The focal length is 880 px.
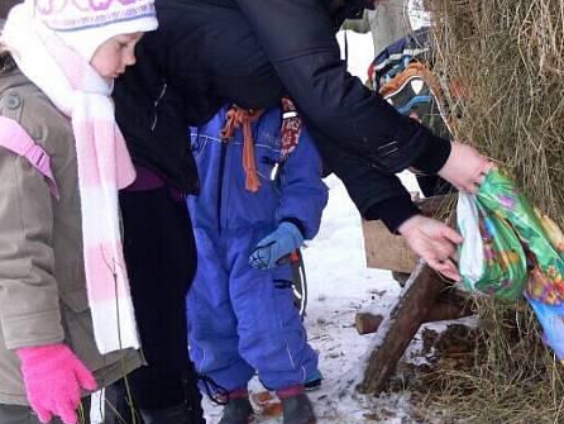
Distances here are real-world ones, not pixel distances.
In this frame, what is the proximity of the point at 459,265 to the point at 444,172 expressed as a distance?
11.3 inches

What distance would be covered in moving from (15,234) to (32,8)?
574 mm

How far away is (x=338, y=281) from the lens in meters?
5.19

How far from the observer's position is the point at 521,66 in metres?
2.98

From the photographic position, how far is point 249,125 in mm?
3293

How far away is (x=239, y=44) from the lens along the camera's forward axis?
243 cm

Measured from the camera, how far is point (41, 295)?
2.08 meters

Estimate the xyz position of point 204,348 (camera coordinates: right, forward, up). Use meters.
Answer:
(-0.31, 3.47, -0.54)

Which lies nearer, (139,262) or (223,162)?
(139,262)

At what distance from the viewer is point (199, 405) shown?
113 inches

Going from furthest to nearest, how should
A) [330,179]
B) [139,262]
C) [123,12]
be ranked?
[330,179] → [139,262] → [123,12]

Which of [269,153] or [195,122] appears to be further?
[269,153]

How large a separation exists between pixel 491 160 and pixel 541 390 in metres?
0.92

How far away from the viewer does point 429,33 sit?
3.41m

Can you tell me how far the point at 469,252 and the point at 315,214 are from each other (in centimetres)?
88

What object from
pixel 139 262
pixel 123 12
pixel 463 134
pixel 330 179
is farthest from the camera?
pixel 330 179

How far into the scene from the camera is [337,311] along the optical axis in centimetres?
473

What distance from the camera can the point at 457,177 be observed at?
2674mm

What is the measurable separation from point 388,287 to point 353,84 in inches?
112

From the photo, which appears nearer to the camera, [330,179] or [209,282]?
[209,282]

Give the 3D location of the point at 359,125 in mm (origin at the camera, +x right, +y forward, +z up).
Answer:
(210, 2360, 232)

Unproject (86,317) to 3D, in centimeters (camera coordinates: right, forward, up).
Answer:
(-51, 232, -28)

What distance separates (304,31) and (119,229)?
0.70 m
